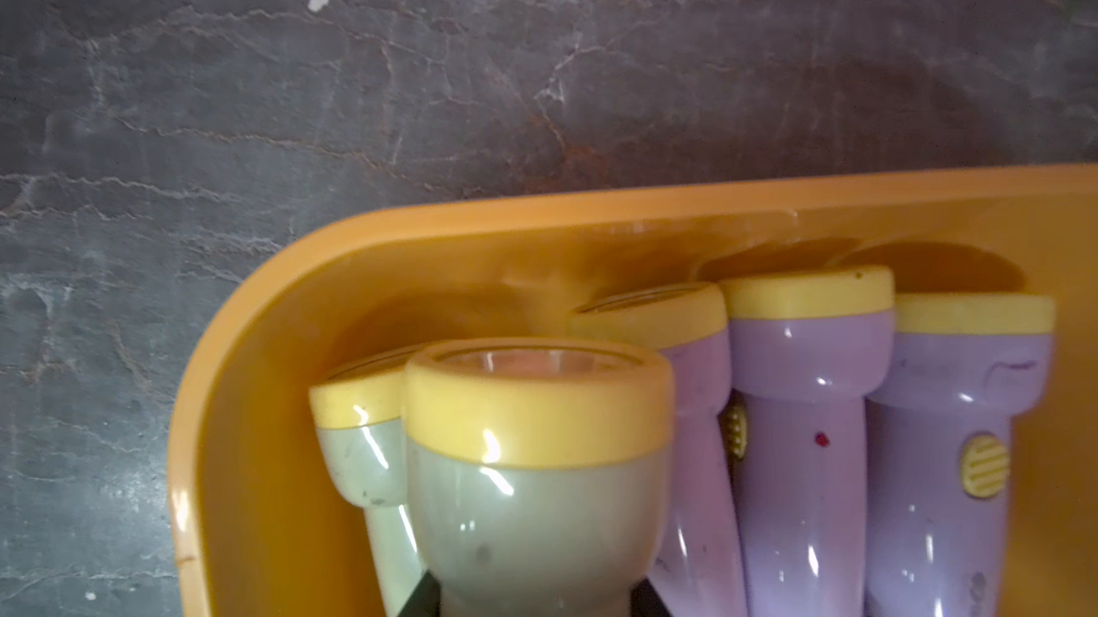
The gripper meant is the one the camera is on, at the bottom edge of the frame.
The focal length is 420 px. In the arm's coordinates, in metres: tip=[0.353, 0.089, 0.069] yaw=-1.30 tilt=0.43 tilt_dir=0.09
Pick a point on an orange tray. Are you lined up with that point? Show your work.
Orange tray: pixel (282, 320)
Going straight down, the gripper lands at: (529, 590)
Error right in the image ~ -0.052 m
Error up in the image ~ 0.057 m
Image right, in the arm's axes = (cos(yaw), sin(yaw)) = (cos(-1.30), sin(-1.30)) = (0.267, -0.964)
Image up, in the arm's axes = (-sin(yaw), cos(yaw)) = (0.964, 0.267)
Move = error right * image right + error up * image up = -0.052 * (0.267, -0.964) + 0.057 * (0.964, 0.267) = (0.041, 0.065) m
Goal = tip + move = (0.353, 0.089) + (0.041, 0.065) = (0.394, 0.154) m
Length of the move = sqrt(0.041**2 + 0.065**2) = 0.077 m
Lined up (within 0.02 m)? 0.077 >= 0.02, so no
